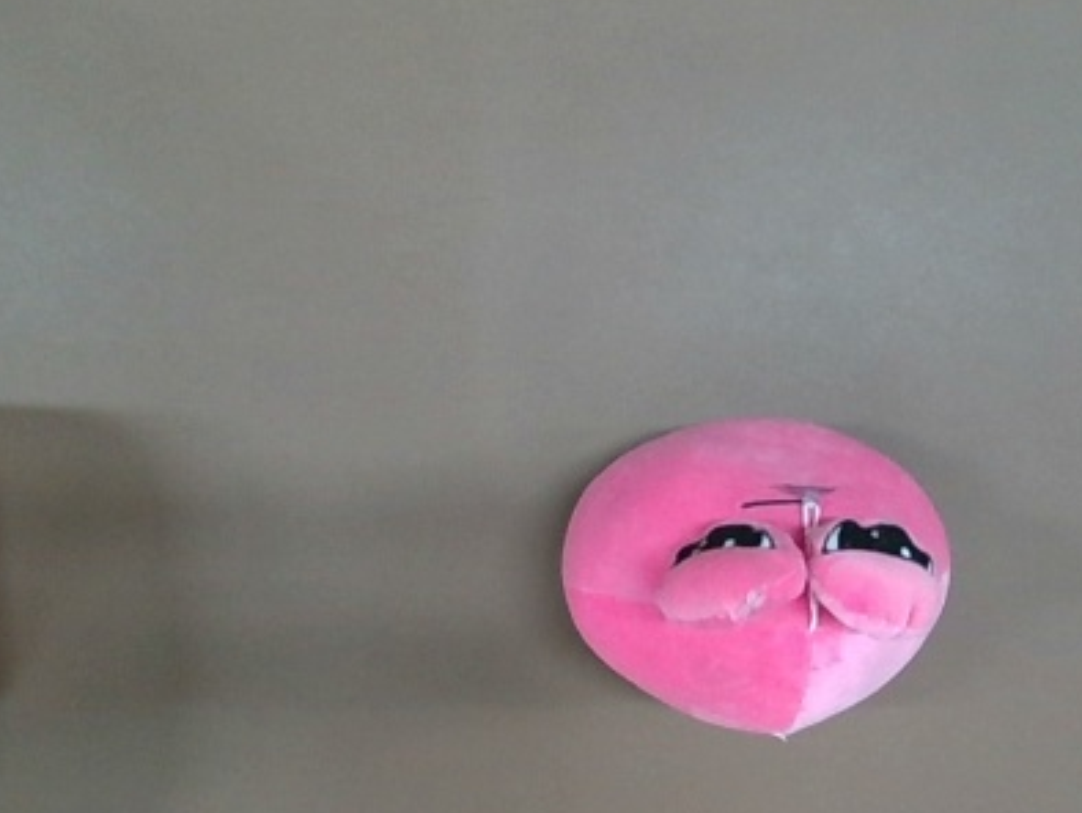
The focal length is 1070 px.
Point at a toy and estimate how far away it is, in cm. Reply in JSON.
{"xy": [756, 564], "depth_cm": 40.9}
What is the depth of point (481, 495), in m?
0.600
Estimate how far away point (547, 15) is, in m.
0.566
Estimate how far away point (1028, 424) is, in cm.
59.4
